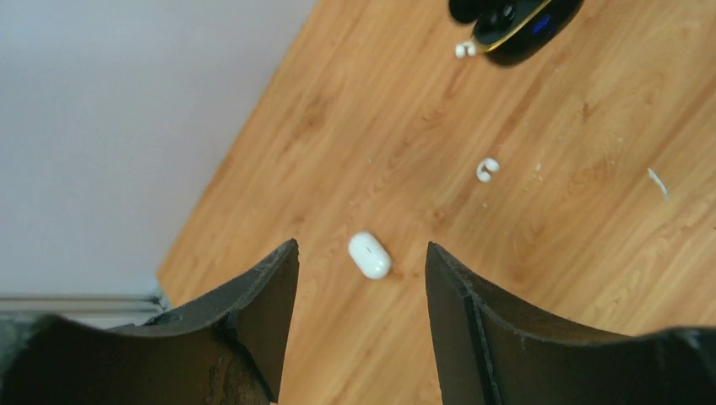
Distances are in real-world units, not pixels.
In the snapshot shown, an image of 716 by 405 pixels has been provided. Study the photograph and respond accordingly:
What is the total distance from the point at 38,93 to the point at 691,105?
74.4 cm

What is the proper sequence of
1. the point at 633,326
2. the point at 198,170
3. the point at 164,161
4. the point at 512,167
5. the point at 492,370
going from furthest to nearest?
1. the point at 198,170
2. the point at 164,161
3. the point at 512,167
4. the point at 633,326
5. the point at 492,370

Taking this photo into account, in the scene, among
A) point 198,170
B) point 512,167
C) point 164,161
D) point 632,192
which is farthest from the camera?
point 198,170

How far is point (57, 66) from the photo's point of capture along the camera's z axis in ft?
1.530

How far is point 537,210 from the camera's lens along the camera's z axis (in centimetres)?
39.1

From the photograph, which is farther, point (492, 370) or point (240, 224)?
point (240, 224)

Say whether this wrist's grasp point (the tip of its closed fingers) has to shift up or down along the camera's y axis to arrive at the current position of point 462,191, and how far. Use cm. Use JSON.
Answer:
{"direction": "up", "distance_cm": 3.4}

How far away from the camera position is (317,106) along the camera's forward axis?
596 millimetres

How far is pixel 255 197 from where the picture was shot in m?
0.625

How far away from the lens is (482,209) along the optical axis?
422mm

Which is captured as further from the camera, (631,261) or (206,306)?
(631,261)

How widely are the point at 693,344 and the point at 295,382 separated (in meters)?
0.536

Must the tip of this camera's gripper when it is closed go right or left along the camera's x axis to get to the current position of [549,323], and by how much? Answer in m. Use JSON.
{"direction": "right", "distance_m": 0.039}

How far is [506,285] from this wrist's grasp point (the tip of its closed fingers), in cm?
29.4

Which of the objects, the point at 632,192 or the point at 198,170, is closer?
the point at 632,192

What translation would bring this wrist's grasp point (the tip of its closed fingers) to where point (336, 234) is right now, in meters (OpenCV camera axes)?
(-0.039, 0.022, 0.371)

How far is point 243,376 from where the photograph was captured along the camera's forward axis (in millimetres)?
79

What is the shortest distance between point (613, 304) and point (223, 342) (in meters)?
0.381

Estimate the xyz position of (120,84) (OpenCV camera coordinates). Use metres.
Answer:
(-0.354, -0.176, 0.523)

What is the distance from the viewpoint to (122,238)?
64.6cm

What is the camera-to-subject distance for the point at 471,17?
7.16 inches

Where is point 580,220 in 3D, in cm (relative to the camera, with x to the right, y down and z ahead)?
(21.9, 1.5, 36.7)

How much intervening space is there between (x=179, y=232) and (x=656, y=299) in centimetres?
74.0

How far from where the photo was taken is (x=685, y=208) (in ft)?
1.072

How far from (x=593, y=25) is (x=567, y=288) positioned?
0.957 feet

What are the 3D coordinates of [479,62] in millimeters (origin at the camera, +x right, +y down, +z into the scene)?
(146, -183, 464)

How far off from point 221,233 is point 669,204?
0.624 meters
